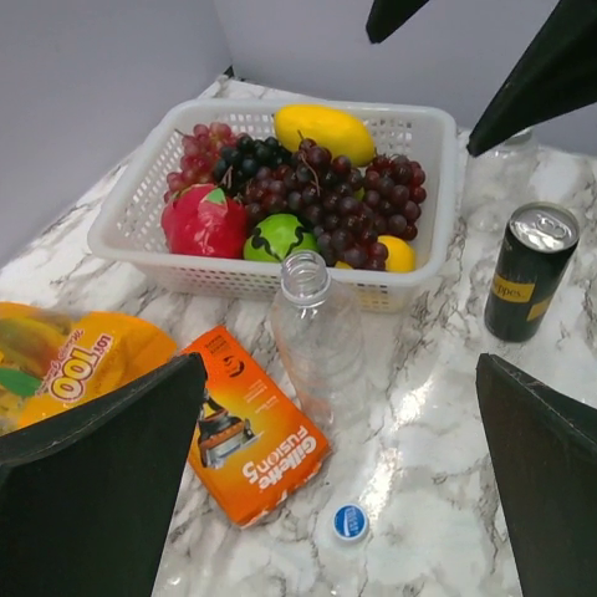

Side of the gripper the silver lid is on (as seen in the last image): right
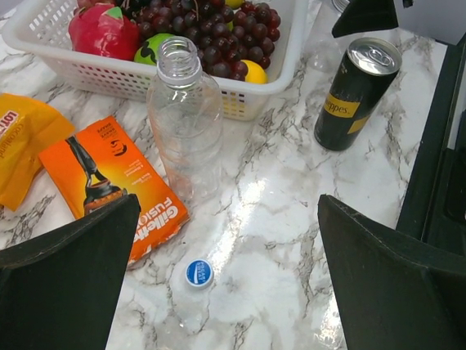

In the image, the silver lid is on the right.
